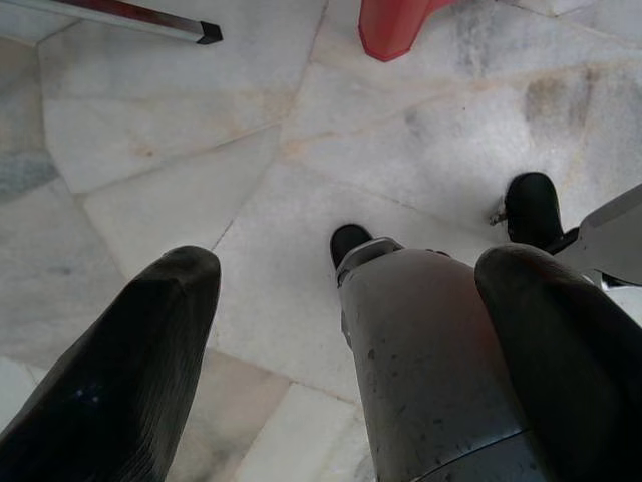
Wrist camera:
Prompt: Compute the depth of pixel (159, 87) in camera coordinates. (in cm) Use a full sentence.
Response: The camera sees pixel (159, 87) at a depth of 59.8 cm.

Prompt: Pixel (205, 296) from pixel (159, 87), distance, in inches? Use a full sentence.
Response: The vector from pixel (205, 296) to pixel (159, 87) has a length of 23.8 in.

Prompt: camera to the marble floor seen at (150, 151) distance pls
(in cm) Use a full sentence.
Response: The marble floor seen at (150, 151) lies at roughly 60.8 cm from the camera.

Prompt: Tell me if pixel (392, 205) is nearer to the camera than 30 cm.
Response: No.

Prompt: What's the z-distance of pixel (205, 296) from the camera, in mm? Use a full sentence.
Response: The camera sees pixel (205, 296) at a depth of 88 mm.

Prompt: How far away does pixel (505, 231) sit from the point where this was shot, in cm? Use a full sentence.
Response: From the viewpoint of this photo, pixel (505, 231) is 60.1 cm away.

